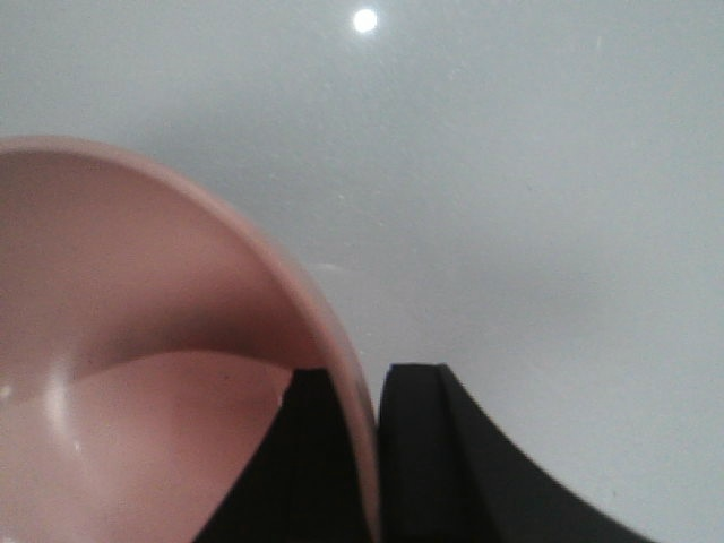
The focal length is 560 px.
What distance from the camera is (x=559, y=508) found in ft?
0.231

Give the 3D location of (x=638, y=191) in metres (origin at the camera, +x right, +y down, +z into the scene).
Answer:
(0.101, -0.024, 0.203)

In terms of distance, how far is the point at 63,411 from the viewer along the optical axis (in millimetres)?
149

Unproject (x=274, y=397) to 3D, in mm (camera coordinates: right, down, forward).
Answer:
(-22, 36, 143)

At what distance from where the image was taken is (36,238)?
0.421ft

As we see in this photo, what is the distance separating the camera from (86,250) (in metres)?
0.135

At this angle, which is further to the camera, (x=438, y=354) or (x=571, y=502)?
(x=438, y=354)

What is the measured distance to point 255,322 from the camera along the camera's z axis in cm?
14.3

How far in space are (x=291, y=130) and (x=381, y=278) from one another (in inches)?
2.73

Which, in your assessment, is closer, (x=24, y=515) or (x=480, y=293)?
(x=24, y=515)

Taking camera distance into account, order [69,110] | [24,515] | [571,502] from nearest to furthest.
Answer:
1. [571,502]
2. [24,515]
3. [69,110]

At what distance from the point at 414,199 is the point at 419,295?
0.118ft

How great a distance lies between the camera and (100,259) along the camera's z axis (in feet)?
0.453

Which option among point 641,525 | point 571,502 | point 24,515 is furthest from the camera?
point 641,525

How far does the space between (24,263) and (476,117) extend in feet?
0.518

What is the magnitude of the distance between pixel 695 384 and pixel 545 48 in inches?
5.24

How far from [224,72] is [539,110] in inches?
4.95

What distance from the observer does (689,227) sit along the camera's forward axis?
19.9cm

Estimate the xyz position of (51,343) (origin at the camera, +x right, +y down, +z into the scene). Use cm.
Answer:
(-8.0, 2.2, 14.7)

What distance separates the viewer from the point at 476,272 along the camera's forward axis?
20.3cm

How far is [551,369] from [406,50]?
0.437 ft

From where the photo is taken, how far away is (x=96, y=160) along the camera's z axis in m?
0.231
